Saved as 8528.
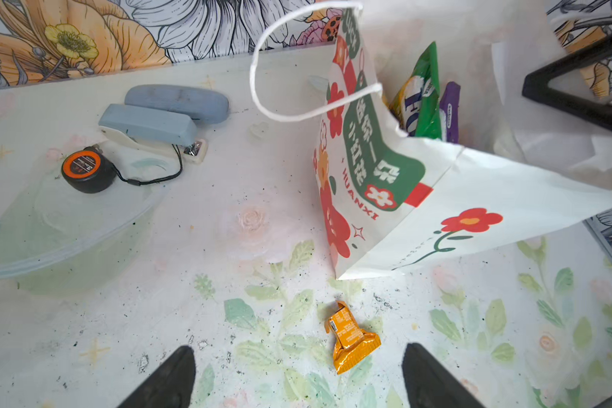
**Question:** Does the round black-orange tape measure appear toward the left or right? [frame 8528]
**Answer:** Left.

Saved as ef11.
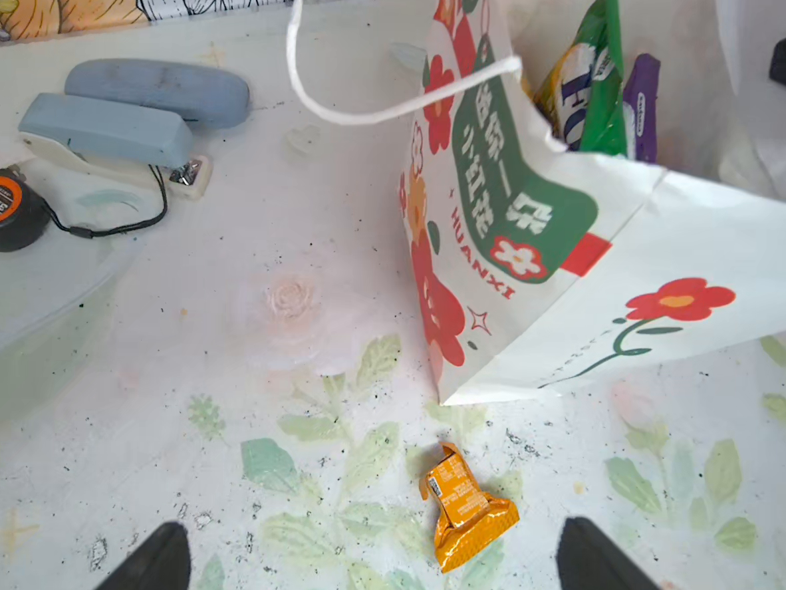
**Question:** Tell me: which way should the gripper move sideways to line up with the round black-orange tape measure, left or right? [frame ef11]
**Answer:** Left.

